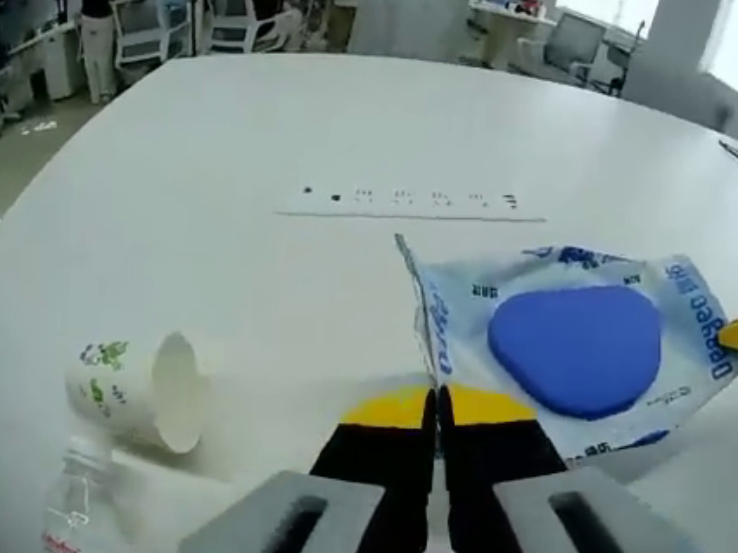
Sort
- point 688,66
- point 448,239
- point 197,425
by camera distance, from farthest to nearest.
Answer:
point 688,66, point 448,239, point 197,425

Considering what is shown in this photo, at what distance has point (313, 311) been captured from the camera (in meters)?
0.279

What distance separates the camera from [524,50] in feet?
7.599

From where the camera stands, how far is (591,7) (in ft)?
7.860

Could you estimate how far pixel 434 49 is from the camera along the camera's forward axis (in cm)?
120.5

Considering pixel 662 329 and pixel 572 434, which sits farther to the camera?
pixel 662 329

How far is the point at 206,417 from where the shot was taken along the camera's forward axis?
0.216 meters

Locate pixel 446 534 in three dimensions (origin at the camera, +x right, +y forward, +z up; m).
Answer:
(0.036, 0.173, -0.155)

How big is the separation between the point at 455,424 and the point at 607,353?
0.110m

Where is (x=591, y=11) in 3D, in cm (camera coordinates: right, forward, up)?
(214.2, 241.7, 263.8)

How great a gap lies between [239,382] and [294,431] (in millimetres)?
51

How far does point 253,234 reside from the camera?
0.331 metres

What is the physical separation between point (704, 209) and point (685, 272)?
45.1 centimetres

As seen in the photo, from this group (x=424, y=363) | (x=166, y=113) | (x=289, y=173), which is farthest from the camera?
(x=166, y=113)

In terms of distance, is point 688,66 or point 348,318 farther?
point 688,66

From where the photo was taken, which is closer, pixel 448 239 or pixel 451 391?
pixel 451 391

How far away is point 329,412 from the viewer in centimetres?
22.7

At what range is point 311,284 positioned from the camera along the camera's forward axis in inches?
11.67

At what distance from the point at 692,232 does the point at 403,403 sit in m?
0.537

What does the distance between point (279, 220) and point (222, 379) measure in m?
0.168

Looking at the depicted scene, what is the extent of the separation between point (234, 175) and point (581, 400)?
0.397m

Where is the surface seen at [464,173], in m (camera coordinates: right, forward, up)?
(0.115, 0.422, 0.125)

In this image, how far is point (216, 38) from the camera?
200.2cm
